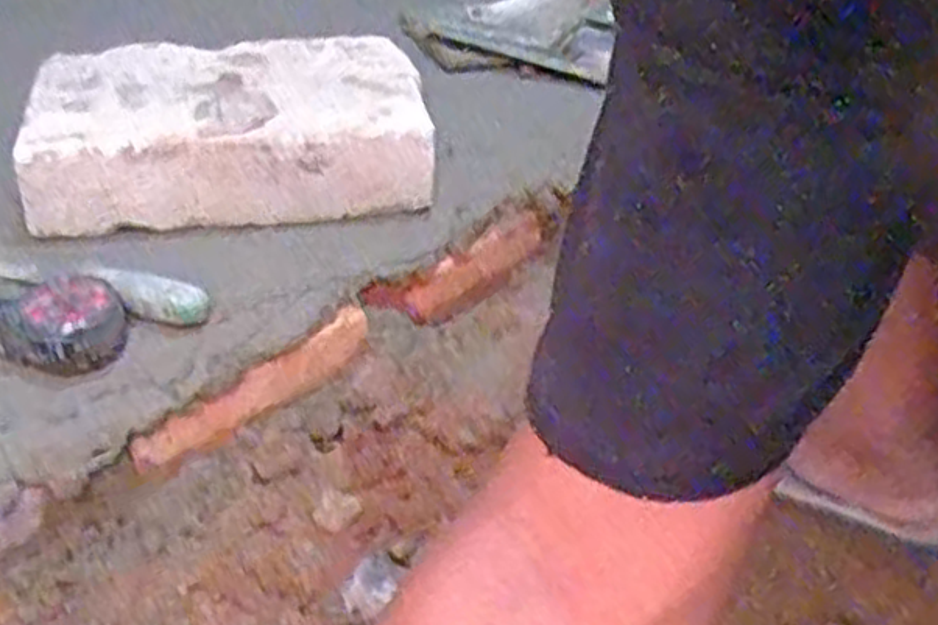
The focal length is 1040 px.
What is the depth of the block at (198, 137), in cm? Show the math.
Edges: (13, 150), (434, 124)
Physical span: about 34.5 cm
Span in pixels = sqrt((434 - 13)^2 + (150 - 124)^2) = 422 px
Depth = focal length * physical span / span in pixels = 1040 * 34.5 / 422 = 85.0 cm
